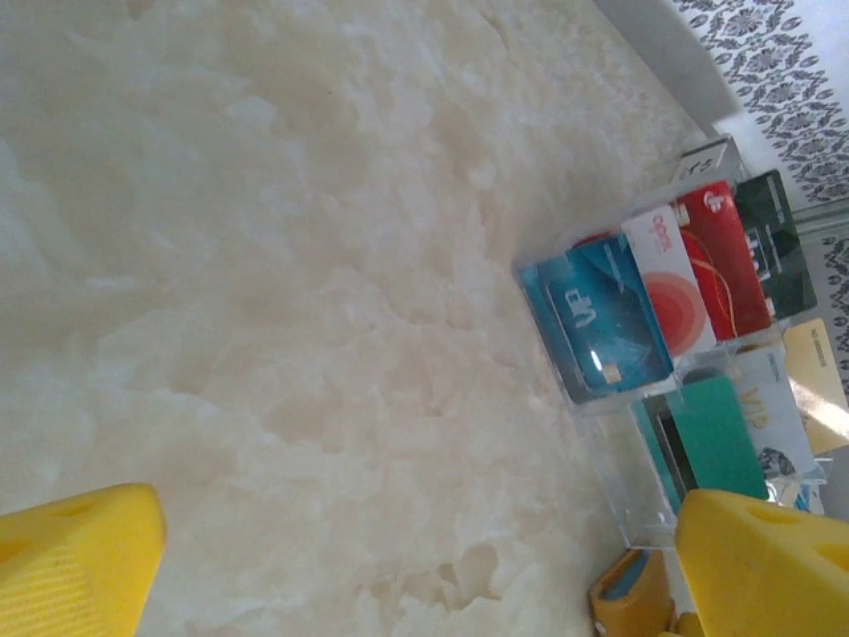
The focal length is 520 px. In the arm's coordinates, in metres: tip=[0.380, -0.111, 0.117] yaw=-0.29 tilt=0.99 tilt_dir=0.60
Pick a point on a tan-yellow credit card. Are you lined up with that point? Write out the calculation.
Tan-yellow credit card: pixel (812, 368)
Going straight down, the gripper lands at: (197, 486)
Offset right in the picture ≈ 0.302 m
Offset up in the picture ≈ 0.060 m
Picture right, in the arm's axes = (cos(yaw), sin(yaw)) = (cos(-0.29), sin(-0.29)) = (0.958, -0.286)
Picture up, in the arm's axes = (-sin(yaw), cos(yaw)) = (0.286, 0.958)
Move = offset right × picture right + offset up × picture up = 0.302 × (0.958, -0.286) + 0.060 × (0.286, 0.958) = (0.306, -0.029) m
New position = tip + move = (0.380, -0.111) + (0.306, -0.029) = (0.686, -0.140) m
Distance to move = √(0.306² + (-0.029)²) = 0.307 m
Lined up (within 0.02 m)? 0.307 ≥ 0.02, so no
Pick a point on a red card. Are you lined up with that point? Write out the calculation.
Red card: pixel (714, 238)
Going straight down, the gripper lands at: (197, 486)
Offset right in the picture ≈ 0.233 m
Offset up in the picture ≈ 0.127 m
Picture right, in the arm's axes = (cos(yaw), sin(yaw)) = (cos(-0.29), sin(-0.29)) = (0.958, -0.286)
Picture up, in the arm's axes = (-sin(yaw), cos(yaw)) = (0.286, 0.958)
Move = offset right × picture right + offset up × picture up = 0.233 × (0.958, -0.286) + 0.127 × (0.286, 0.958) = (0.260, 0.055) m
New position = tip + move = (0.380, -0.111) + (0.260, 0.055) = (0.640, -0.056) m
Distance to move = √(0.260² + 0.055²) = 0.266 m
Lined up (within 0.02 m)? 0.266 ≥ 0.02, so no
